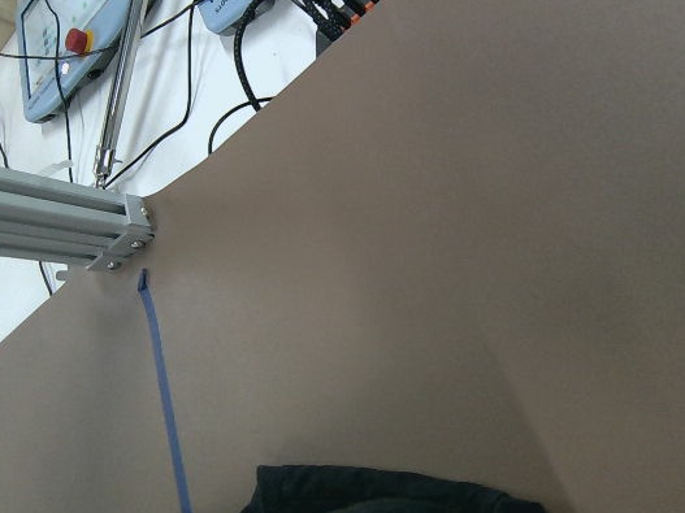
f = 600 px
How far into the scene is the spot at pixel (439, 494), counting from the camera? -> Depth: 27.9 cm.
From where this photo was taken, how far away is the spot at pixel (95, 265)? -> 46.2 cm, roughly.
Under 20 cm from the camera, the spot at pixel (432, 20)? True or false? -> False
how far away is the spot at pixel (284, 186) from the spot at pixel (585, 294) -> Approximately 19.8 cm.
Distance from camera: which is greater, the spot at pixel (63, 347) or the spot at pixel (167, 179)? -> My answer is the spot at pixel (167, 179).
